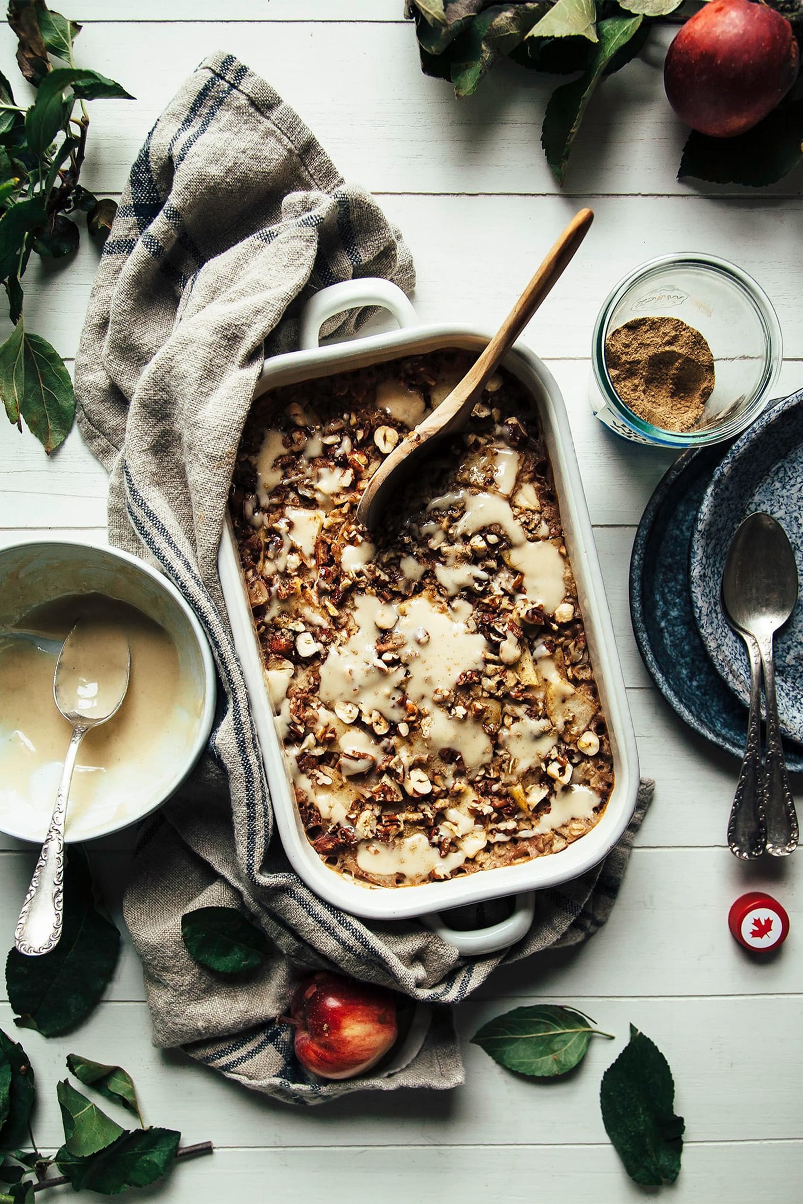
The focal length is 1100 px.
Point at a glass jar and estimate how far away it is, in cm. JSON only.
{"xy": [722, 333], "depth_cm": 65.6}
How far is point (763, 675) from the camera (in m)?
0.645
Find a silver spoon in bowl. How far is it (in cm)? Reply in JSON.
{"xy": [82, 709], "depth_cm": 62.7}
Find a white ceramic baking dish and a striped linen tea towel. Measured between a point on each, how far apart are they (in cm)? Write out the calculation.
White ceramic baking dish: pixel (589, 602), depth ≈ 59.8 cm
Striped linen tea towel: pixel (170, 495), depth ≈ 64.0 cm
Offset in the image plane ≈ 24.5 cm
Depth offset = 64.0 - 59.8 = 4.2 cm
Straight-line distance = √(offset in the image plane² + depth offset²) = √(24.5² + 4.2²) = 24.9 cm
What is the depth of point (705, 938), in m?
0.683
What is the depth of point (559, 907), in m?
0.649
